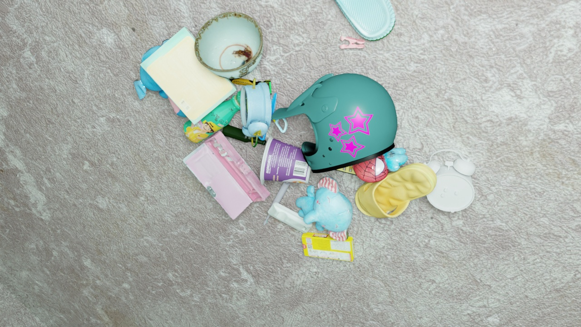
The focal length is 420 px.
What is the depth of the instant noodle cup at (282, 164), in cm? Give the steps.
Opposite edges: (260, 168), (310, 168)
True size across the view ≈ 13.2 cm
Size in pixels = 310 - 260 = 50 px
Distance from the camera = focal length · true size / size in pixels = 420 · 13.2 / 50 = 110.9 cm
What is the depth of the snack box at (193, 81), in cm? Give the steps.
Opposite edges: (162, 44), (215, 108)
True size across the view ≈ 20.6 cm
Size in pixels = √((215 - 162)² + (108 - 44)²) = 83 px
Distance from the camera = focal length · true size / size in pixels = 420 · 20.6 / 83 = 104.2 cm
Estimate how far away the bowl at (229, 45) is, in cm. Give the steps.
Opposite edges: (195, 45), (262, 45)
True size across the view ≈ 16.0 cm
Size in pixels = 262 - 195 = 67 px
Distance from the camera = focal length · true size / size in pixels = 420 · 16.0 / 67 = 100.3 cm
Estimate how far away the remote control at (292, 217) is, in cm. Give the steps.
Opposite edges: (270, 207), (310, 228)
True size across the view ≈ 13.2 cm
Size in pixels = √((310 - 270)² + (228 - 207)²) = 45 px
Distance from the camera = focal length · true size / size in pixels = 420 · 13.2 / 45 = 123.2 cm
